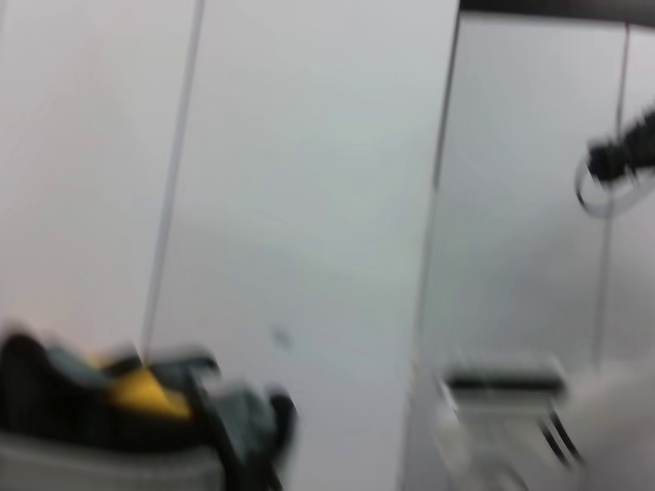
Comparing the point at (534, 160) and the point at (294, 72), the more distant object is the point at (534, 160).
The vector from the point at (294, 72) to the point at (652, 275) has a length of three feet.
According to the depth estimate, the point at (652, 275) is five feet from the camera.
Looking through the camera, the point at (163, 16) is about three feet away.
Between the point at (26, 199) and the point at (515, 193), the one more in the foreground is the point at (26, 199).
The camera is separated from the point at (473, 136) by five feet.
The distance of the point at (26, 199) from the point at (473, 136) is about four feet.
